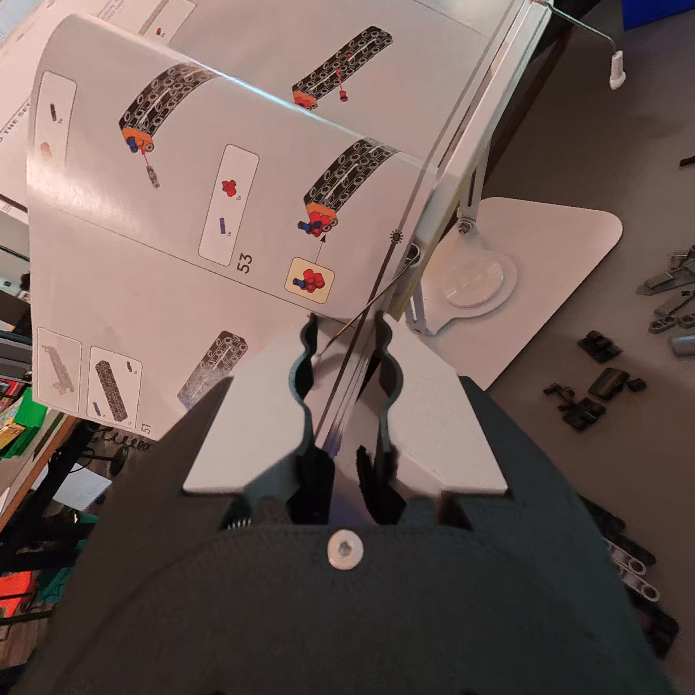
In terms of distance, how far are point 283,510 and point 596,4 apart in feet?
2.299

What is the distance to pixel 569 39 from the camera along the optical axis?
0.400 m

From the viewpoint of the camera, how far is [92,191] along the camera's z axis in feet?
0.464

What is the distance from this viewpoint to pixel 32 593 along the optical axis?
93.96 inches

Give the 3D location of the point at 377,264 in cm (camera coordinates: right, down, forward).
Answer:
(1.5, -4.1, 14.3)

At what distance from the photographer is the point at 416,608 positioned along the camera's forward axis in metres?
0.043

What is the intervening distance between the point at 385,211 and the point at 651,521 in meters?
0.248

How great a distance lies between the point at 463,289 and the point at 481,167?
0.114 metres

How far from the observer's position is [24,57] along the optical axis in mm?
193

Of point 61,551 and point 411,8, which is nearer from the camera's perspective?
point 411,8

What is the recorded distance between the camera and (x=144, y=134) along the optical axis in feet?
0.442

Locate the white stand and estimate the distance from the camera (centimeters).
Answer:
[545,240], 29.7 centimeters

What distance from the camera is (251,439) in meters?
0.073

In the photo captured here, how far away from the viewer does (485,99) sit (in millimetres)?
164

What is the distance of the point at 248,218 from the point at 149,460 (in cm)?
11.4

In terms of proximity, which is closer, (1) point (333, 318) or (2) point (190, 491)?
(2) point (190, 491)

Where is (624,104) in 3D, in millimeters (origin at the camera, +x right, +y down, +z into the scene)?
(297, -261, 313)

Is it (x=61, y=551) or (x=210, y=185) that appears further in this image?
(x=61, y=551)
